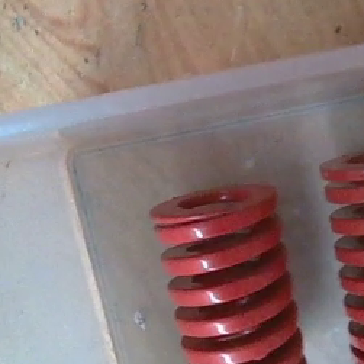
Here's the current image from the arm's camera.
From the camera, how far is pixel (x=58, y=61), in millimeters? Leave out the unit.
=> 148
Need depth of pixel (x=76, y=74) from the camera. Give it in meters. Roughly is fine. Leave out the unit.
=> 0.15
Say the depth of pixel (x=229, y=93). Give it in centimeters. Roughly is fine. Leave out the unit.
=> 8
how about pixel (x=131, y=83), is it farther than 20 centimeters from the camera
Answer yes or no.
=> No
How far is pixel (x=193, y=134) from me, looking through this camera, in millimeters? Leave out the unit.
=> 147
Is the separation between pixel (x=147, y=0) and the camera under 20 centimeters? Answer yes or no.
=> Yes
